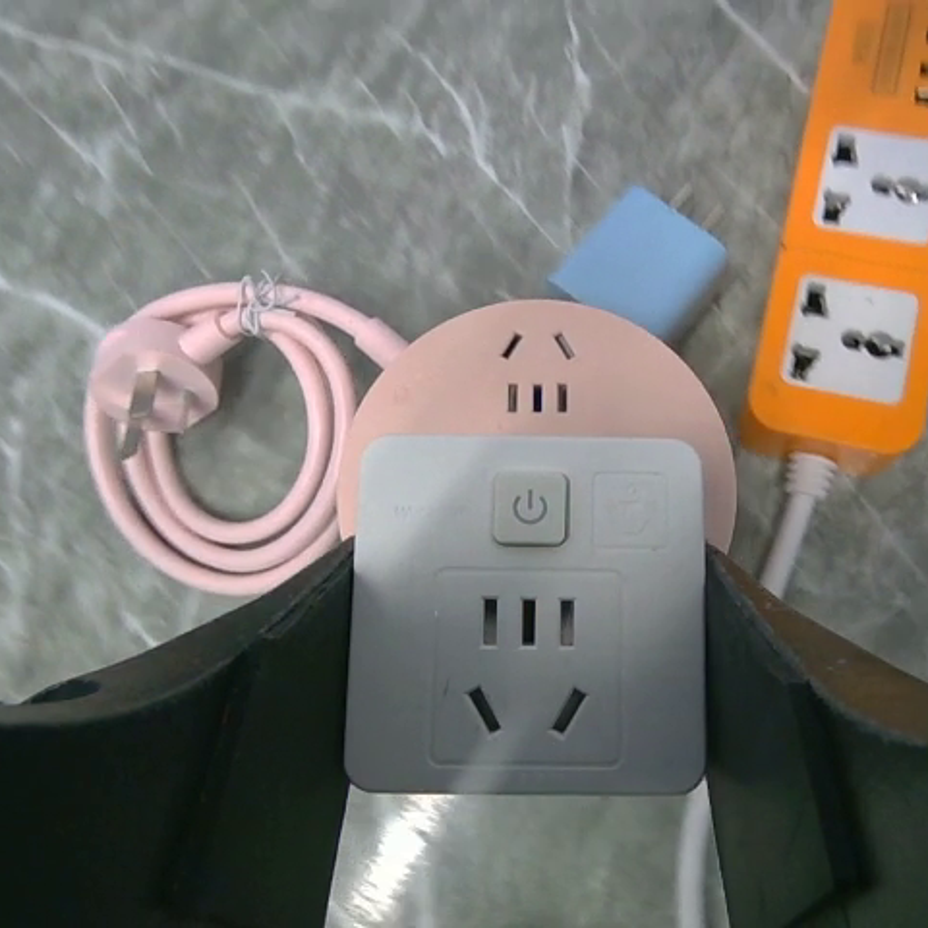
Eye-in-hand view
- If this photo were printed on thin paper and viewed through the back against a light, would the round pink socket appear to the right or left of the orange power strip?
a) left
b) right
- b
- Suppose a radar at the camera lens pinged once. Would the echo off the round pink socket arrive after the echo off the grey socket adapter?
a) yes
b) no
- a
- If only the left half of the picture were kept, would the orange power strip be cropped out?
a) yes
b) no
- a
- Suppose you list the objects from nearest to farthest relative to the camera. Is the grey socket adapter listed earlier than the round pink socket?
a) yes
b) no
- a
